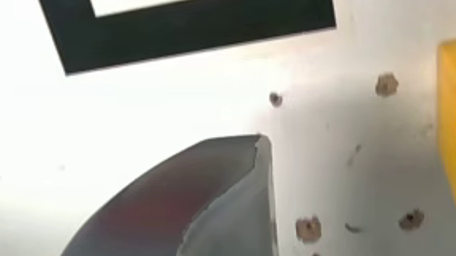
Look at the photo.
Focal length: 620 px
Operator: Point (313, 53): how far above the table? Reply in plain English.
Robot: Its height is 0.0 centimeters.
